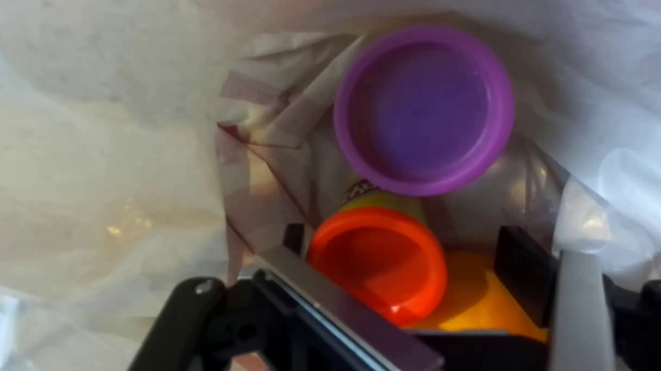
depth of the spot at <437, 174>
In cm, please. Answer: 11.7
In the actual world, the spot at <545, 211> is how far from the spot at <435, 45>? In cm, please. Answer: 8.4
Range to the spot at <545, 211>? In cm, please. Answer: 15.1
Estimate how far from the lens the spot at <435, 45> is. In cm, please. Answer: 10.5
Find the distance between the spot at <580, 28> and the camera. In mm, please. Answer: 114
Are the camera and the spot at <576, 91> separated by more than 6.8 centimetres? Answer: yes
